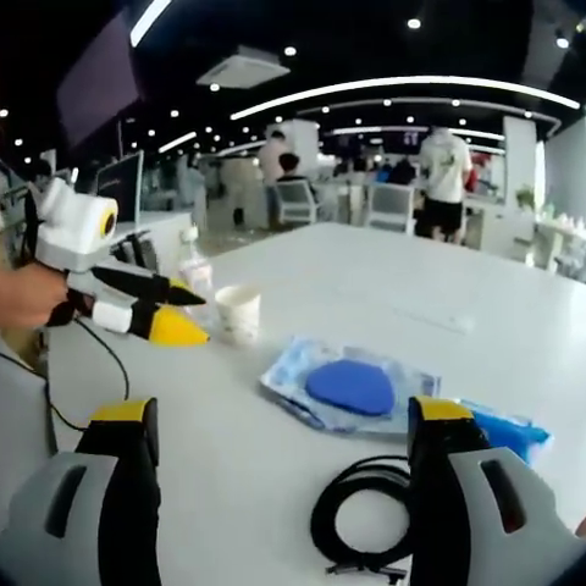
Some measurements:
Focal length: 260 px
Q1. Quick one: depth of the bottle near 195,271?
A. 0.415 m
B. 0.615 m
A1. A

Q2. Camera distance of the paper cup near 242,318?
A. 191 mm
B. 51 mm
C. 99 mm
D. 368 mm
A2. D

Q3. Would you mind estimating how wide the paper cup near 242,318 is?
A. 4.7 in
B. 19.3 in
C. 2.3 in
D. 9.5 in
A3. C

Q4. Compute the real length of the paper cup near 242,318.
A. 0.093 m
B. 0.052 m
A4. A

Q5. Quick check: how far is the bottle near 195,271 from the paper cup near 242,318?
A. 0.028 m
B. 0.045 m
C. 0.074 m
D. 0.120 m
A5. D

